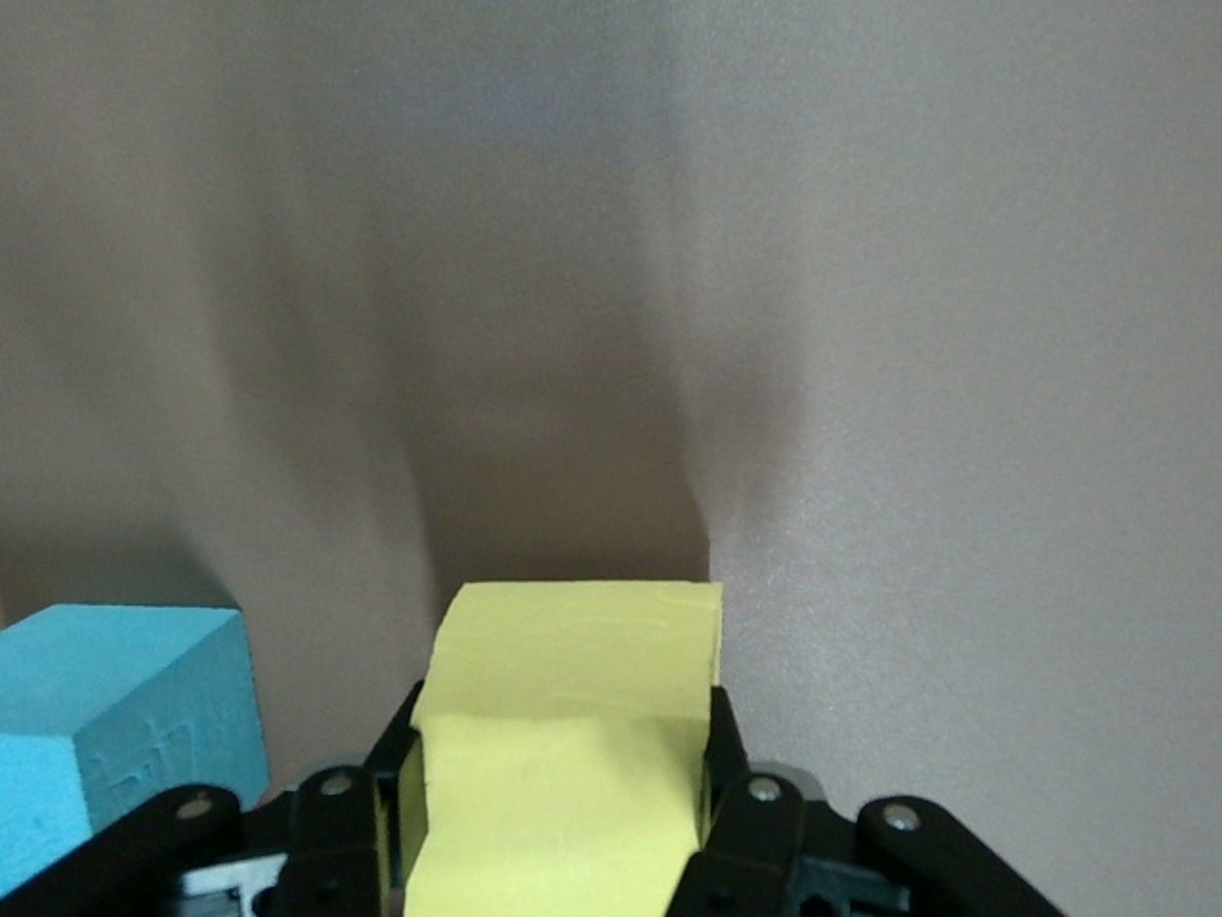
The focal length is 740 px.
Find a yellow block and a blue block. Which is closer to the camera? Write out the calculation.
Yellow block: at (562, 711), depth ≈ 13.4 cm
Blue block: at (128, 705), depth ≈ 16.8 cm
Compare the depths: 13.4 < 16.8
Closer to the camera: yellow block
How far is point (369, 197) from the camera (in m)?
0.178
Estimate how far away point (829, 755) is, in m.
0.204
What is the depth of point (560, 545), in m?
0.196
